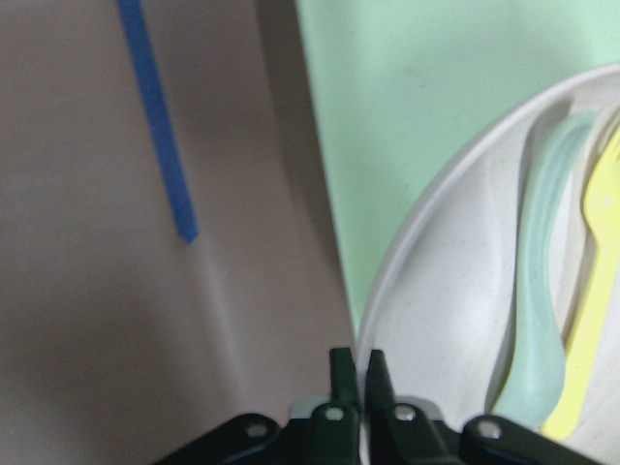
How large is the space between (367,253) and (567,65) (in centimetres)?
16.8

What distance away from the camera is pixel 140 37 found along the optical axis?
7.70 inches

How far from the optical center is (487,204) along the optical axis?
160mm

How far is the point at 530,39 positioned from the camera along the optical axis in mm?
257

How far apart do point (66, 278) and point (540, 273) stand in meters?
0.202

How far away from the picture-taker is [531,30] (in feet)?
0.841

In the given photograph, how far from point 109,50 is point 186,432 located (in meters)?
0.191

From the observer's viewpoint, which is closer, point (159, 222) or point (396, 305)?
point (396, 305)

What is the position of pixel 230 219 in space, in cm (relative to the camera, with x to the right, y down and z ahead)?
(-4.1, -0.7, 22.4)

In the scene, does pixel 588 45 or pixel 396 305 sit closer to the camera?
pixel 396 305

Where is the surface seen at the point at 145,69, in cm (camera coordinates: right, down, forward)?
(-7.4, -7.3, 19.9)

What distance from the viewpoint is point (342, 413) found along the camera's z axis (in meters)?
0.114

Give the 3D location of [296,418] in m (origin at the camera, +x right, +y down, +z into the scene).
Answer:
(-0.004, 0.050, 0.121)

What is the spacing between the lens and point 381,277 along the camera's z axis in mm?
156

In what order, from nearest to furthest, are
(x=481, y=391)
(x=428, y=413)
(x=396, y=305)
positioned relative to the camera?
(x=428, y=413), (x=396, y=305), (x=481, y=391)

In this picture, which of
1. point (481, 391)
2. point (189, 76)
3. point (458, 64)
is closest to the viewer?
point (481, 391)

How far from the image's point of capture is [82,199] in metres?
0.200

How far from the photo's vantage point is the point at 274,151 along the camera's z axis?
22.5 centimetres

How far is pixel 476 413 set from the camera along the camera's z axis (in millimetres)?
187

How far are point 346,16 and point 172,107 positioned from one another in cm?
9.6

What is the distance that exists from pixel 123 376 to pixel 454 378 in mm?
156

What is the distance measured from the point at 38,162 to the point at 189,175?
0.063 m

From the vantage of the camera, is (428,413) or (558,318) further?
(558,318)
